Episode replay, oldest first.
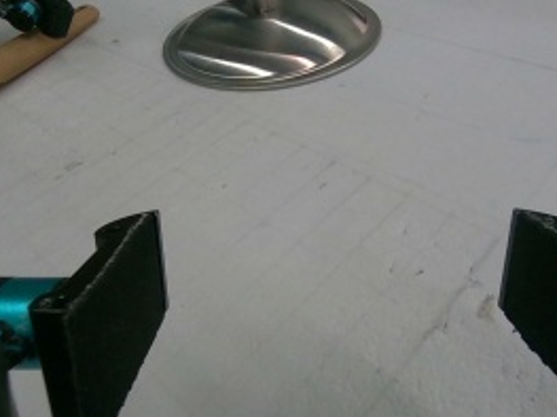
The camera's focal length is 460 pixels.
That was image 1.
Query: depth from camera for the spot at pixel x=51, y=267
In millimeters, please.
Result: approximately 183 mm
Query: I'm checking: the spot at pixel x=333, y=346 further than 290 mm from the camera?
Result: nope
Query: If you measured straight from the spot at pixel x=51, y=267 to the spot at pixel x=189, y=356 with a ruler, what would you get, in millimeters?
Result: approximately 75 mm
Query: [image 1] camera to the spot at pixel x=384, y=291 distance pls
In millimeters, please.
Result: approximately 159 mm
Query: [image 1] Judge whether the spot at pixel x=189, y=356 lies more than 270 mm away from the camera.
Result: nope
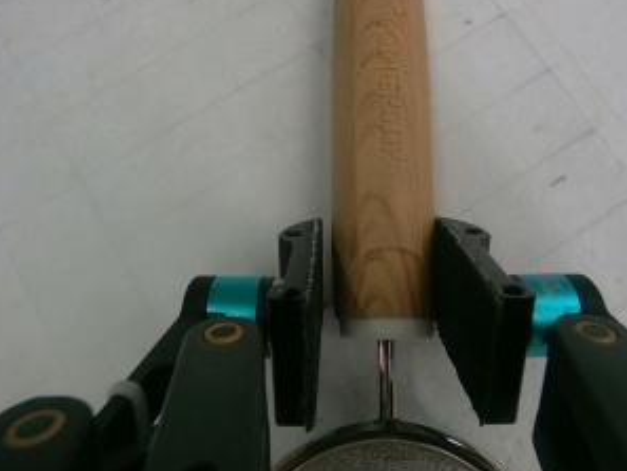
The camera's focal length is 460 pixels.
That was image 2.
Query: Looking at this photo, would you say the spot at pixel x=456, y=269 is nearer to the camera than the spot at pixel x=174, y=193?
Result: yep
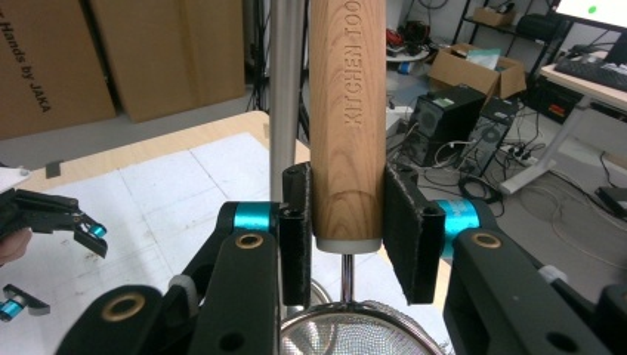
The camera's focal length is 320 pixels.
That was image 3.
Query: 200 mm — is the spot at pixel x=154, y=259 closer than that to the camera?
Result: nope
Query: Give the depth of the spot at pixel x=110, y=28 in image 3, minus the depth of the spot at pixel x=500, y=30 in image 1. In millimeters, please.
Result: 1213 mm
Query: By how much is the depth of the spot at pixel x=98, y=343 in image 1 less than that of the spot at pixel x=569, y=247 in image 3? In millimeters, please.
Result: 1372 mm
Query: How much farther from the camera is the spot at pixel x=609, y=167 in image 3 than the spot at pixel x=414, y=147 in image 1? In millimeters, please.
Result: 1772 mm
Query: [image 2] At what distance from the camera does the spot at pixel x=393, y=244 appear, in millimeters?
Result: approximately 87 mm
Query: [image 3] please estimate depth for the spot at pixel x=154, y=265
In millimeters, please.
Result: approximately 434 mm
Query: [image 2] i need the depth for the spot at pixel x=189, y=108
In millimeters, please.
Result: approximately 120 mm
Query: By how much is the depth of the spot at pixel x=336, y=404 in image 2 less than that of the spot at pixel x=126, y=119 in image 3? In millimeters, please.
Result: 1768 mm
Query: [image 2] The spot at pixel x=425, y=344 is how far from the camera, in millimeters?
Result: approximately 107 mm
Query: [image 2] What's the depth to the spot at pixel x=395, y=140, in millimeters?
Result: approximately 91 mm
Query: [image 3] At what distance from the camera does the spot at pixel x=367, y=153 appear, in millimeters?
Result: approximately 96 mm
